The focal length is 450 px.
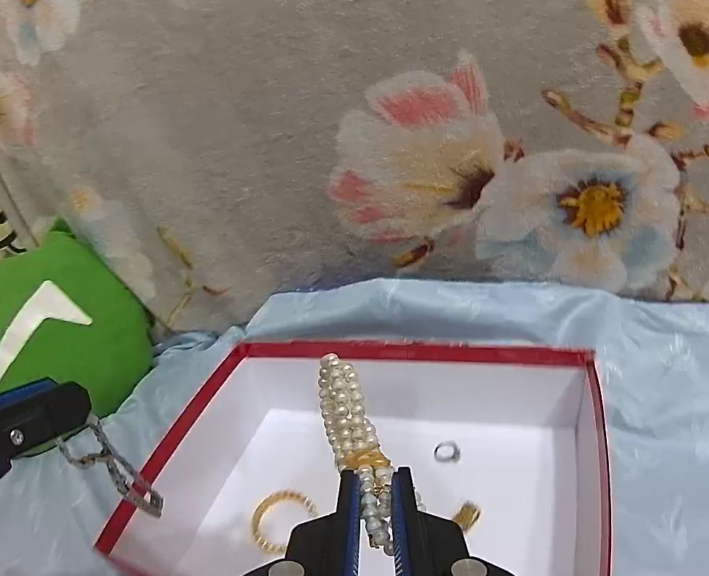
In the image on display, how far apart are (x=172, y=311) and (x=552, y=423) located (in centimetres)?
51.2

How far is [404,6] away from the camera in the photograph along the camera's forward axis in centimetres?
31.3

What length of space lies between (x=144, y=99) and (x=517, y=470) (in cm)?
50.8

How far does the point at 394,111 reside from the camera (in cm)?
37.8

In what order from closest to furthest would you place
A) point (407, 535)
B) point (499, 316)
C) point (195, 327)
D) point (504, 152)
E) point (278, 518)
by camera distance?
1. point (407, 535)
2. point (278, 518)
3. point (504, 152)
4. point (499, 316)
5. point (195, 327)

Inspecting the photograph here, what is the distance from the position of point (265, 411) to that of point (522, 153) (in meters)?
0.362

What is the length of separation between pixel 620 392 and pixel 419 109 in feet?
1.013

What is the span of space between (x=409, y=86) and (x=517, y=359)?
245 mm

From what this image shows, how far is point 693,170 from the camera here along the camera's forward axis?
1.051ft

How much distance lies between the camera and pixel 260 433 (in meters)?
0.437

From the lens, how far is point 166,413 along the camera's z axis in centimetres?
48.3

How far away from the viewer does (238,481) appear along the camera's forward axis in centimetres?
38.5

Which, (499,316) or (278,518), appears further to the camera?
(499,316)

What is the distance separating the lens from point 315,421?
1.424 ft

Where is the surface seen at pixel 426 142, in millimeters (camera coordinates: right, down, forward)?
(63, -134, 392)

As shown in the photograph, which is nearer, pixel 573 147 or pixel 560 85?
pixel 560 85

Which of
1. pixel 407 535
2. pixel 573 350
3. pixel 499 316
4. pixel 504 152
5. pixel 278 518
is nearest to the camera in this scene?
pixel 407 535

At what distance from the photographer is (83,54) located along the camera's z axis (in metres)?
0.382

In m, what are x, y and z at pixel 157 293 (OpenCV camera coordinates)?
(-0.276, -0.002, 0.591)

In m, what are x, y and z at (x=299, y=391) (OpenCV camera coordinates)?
(-0.056, 0.102, 0.436)

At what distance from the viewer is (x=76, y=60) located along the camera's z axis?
386mm

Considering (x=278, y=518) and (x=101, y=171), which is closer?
(x=278, y=518)

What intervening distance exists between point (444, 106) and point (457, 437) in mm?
293
